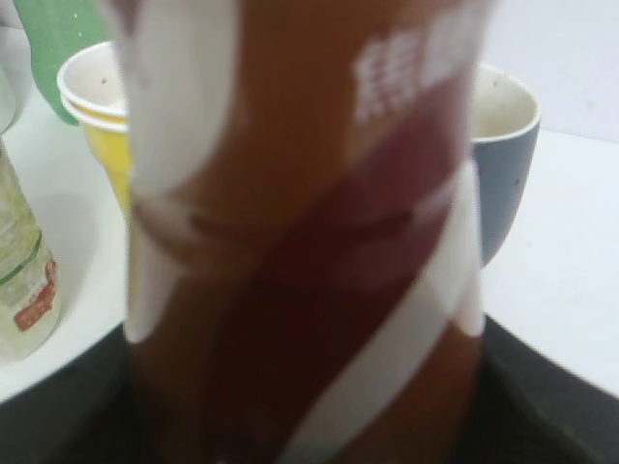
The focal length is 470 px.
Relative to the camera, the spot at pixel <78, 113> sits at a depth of 17.6 centimeters.
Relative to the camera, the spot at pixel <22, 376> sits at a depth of 17.8 centimeters.
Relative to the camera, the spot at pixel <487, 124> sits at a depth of 21.5 centimeters.
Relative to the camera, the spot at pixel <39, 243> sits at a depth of 17.3 centimeters.
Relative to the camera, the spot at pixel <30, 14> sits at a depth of 26.6 centimeters.
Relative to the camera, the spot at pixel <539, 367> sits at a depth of 7.9 centimeters.
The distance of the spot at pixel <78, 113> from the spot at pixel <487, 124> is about 17.0 centimeters.
